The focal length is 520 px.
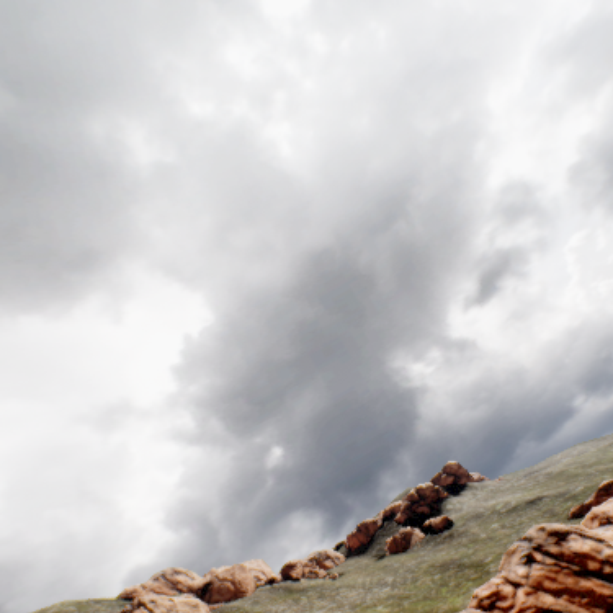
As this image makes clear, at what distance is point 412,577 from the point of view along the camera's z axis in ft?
227

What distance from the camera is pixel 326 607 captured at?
67.7m

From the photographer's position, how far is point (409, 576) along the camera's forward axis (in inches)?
2774

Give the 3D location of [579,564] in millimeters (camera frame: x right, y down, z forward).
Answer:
(23860, 22711, 41411)

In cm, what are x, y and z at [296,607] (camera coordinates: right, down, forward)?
(-112, 4342, 7088)

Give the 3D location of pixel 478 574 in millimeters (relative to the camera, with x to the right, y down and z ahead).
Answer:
(21390, 33511, 59814)

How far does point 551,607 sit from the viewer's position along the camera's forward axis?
3850 cm

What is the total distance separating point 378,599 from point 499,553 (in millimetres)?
17069

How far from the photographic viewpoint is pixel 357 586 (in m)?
74.4

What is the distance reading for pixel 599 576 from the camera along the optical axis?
131 feet

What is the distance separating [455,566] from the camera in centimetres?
6657

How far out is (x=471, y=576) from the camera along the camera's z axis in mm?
60272

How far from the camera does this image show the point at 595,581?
39722mm
